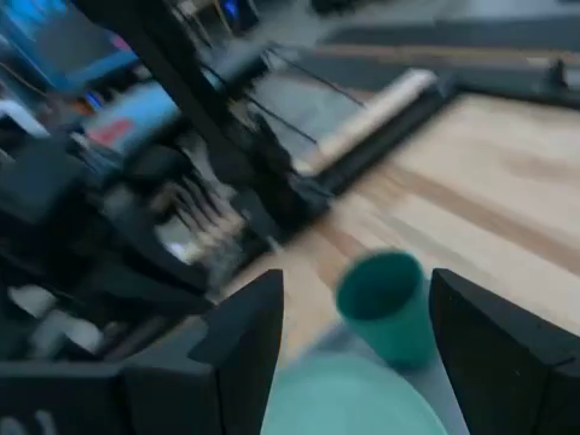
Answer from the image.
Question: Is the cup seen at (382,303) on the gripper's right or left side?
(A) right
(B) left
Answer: (A) right

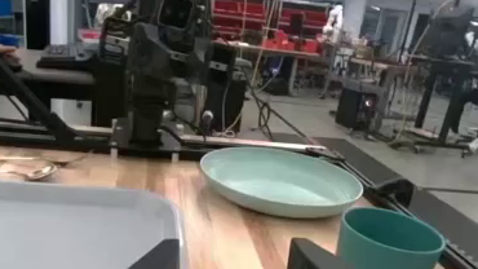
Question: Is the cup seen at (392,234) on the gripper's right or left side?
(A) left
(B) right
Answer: (B) right

